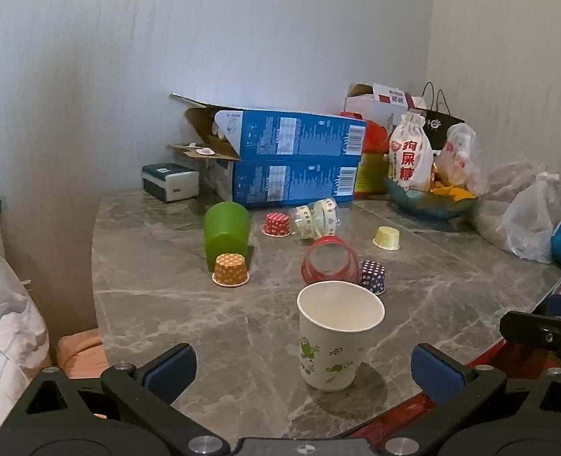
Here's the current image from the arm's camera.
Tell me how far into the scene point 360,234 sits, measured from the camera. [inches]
about 24.2 inches
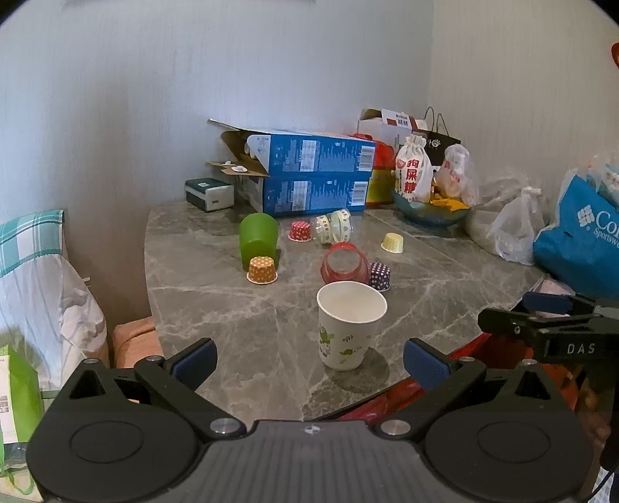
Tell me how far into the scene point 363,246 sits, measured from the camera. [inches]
about 23.6 inches
